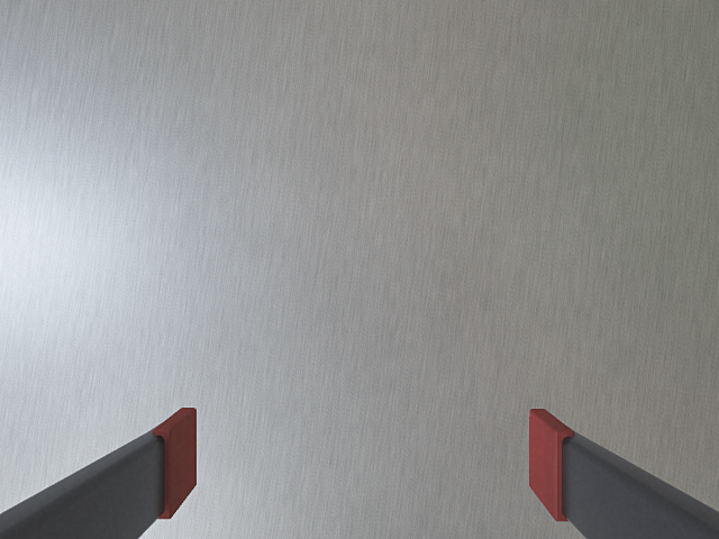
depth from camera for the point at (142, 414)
About 276 millimetres.

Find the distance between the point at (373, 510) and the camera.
About 275 millimetres.

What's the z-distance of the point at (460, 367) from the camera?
About 277 millimetres.

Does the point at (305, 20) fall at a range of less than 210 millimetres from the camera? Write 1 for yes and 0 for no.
0

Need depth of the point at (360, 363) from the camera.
About 277 millimetres.

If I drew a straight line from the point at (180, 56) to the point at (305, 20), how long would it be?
About 81 millimetres.

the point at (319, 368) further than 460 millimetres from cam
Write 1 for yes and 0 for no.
0

